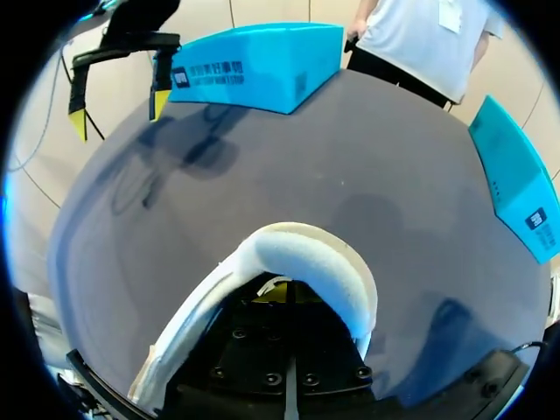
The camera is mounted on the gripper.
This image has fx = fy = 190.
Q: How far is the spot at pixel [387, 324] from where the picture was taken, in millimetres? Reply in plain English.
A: The depth is 128 millimeters.
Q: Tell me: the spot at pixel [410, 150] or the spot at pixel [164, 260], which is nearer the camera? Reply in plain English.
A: The spot at pixel [164, 260] is closer to the camera.
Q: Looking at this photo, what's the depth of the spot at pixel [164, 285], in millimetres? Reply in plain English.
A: Close to 146 millimeters.
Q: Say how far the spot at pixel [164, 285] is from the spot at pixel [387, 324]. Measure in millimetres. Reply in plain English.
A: Approximately 219 millimeters.
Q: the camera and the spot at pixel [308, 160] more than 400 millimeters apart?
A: No
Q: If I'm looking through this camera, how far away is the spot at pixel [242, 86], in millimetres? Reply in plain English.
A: Maybe 239 millimeters.
